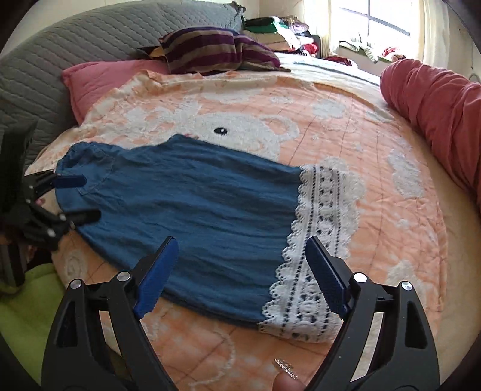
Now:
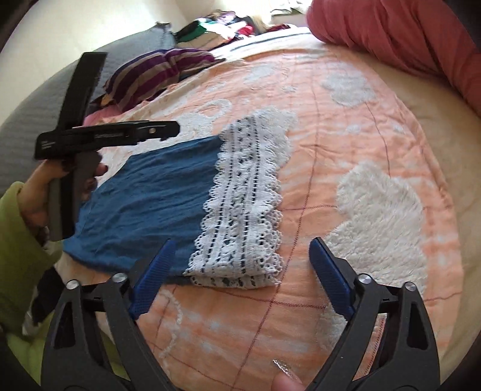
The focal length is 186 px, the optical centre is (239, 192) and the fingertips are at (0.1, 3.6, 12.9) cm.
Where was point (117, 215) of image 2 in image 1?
[152, 205]
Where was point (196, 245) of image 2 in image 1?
[271, 293]
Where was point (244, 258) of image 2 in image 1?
[327, 323]
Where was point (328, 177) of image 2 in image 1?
[382, 265]
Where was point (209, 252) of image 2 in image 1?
[289, 306]
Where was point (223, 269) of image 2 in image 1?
[304, 327]
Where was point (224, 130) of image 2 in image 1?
[305, 171]
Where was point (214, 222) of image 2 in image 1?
[291, 274]
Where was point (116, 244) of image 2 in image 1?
[151, 249]
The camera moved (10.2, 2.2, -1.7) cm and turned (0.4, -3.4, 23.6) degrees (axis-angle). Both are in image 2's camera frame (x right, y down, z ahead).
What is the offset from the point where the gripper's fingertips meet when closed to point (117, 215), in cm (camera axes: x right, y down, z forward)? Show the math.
Same point in image 1: (152, 205)
Lens distortion: too large to triangulate
Depth ~ 22.9 cm
Right of the camera ~ -18.1 cm
Down from the camera ~ 3.4 cm
From the fingertips = (right, down, depth) - fingertips = (-18.1, 3.4, 22.9) - (0.1, 3.6, 12.9) = (-18.2, -0.2, 10.0) cm
Between the fingers? no
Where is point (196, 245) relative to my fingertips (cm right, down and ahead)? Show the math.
Same point in image 1: (271, 293)
Lens distortion: too large to triangulate
Depth ~ 14.7 cm
Right of the camera ~ -3.6 cm
Down from the camera ~ 4.4 cm
From the fingertips = (right, down, depth) - fingertips = (-3.6, 4.4, 14.7) - (0.1, 3.6, 12.9) = (-3.7, 0.8, 1.8) cm
Between the fingers? no
